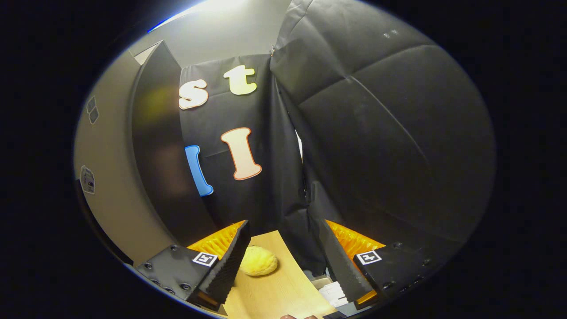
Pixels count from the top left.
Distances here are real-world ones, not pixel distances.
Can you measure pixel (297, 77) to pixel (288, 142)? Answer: Around 10 cm
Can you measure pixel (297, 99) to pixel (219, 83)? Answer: Around 13 cm
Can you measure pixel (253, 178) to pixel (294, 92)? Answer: Around 13 cm
